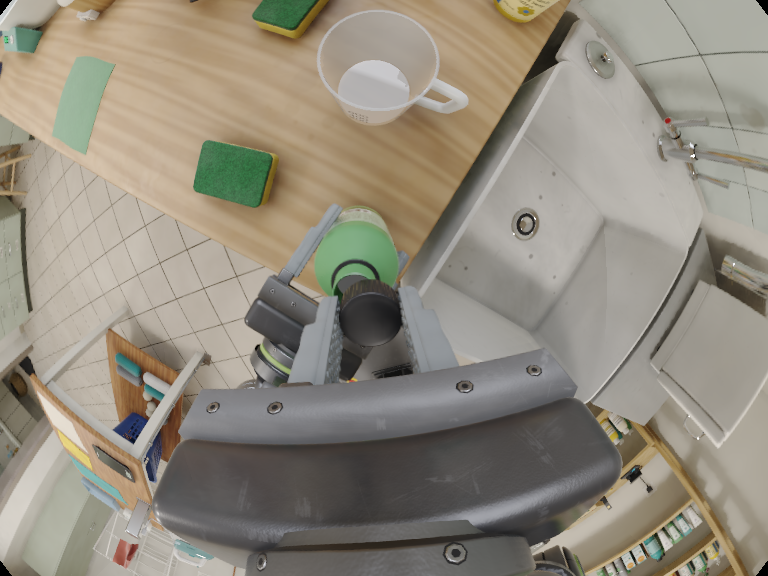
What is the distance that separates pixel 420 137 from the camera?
302 millimetres

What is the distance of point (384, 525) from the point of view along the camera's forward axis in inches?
1.34

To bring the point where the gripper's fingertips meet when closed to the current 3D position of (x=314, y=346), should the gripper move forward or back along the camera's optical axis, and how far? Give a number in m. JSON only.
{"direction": "back", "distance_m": 0.049}

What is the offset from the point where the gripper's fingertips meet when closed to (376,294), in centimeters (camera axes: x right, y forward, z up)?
(0.4, -2.1, 0.8)

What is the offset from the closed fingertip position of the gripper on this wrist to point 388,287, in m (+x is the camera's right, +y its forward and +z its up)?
(0.010, -0.007, 0.011)

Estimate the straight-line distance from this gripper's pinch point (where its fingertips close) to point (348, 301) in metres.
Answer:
0.023

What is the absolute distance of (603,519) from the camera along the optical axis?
1017 millimetres

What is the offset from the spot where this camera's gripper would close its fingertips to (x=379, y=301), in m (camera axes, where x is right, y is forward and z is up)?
(0.006, -0.020, 0.004)

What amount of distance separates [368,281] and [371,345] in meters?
0.035

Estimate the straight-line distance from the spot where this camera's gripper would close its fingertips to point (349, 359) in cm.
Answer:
10.0

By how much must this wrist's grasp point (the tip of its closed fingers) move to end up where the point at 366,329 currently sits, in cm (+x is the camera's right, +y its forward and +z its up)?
(-0.1, -1.3, -1.1)

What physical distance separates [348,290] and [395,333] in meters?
0.035

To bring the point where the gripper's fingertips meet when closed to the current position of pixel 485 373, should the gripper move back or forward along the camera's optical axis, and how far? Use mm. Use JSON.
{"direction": "back", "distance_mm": 92}

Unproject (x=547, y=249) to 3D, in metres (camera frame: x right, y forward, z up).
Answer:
(0.460, 0.703, 0.108)

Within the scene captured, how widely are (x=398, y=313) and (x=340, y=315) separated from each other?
30mm

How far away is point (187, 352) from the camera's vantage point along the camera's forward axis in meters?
1.389

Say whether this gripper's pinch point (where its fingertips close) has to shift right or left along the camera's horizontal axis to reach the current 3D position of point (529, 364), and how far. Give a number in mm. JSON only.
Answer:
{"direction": "right", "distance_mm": 49}

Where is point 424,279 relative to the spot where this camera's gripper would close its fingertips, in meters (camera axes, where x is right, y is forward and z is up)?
(0.063, 0.222, 0.022)

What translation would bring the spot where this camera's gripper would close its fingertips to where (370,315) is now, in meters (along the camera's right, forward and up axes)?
(0.001, -0.017, -0.003)

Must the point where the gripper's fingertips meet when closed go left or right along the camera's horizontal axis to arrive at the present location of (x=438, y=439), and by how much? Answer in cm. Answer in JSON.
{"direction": "right", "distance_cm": 2.0}
